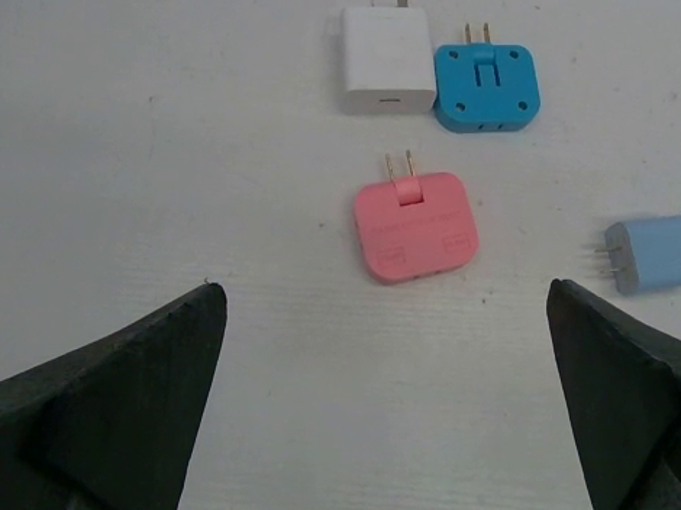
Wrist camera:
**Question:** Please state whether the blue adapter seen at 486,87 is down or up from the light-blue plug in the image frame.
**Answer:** up

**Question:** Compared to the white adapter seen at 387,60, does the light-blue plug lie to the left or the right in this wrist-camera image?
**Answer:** right

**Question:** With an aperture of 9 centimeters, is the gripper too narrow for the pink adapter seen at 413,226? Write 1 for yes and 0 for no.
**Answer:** 0

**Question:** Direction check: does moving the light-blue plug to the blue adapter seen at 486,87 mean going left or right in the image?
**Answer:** left

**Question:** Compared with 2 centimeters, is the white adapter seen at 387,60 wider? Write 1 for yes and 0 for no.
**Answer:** 1

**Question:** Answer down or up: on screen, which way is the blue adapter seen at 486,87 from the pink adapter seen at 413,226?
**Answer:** up

